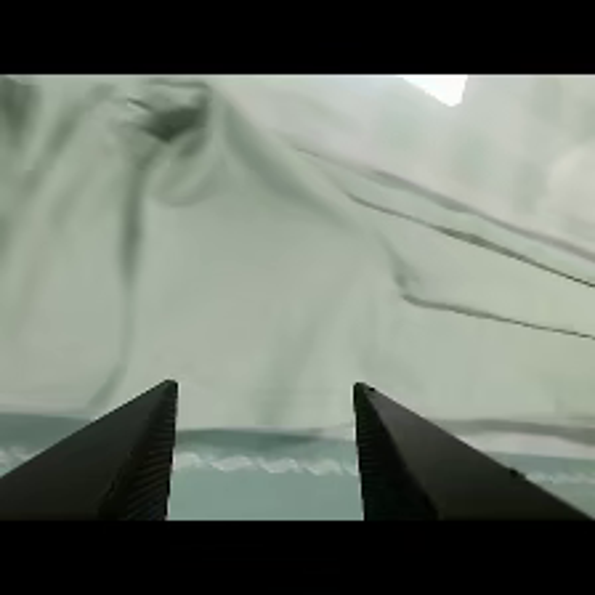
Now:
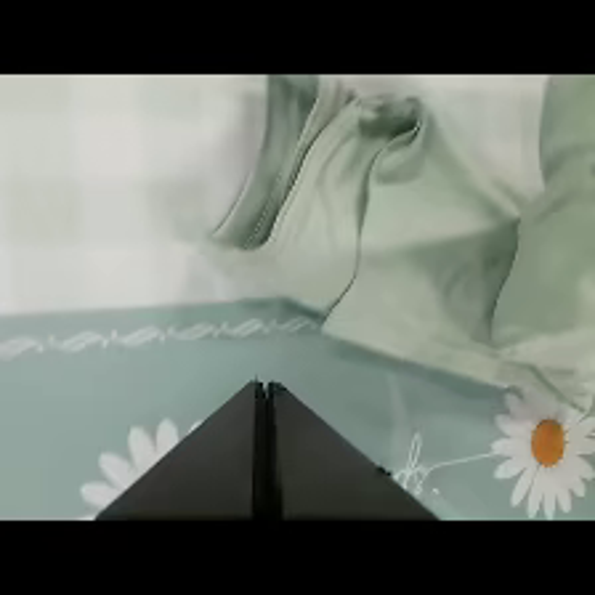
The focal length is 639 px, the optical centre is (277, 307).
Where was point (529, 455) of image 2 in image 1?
out of view
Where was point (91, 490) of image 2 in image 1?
out of view
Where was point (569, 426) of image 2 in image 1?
out of view
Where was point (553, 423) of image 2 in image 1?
out of view
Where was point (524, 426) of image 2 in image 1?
out of view
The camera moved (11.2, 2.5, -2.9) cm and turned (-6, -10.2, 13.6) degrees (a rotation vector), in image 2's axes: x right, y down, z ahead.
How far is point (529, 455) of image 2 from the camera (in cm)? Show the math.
Match in image 1: out of view, so can't triangulate
Depth ~ 50.7 cm
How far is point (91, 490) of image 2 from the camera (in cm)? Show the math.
Match in image 1: out of view, so can't triangulate
Depth ~ 36.3 cm
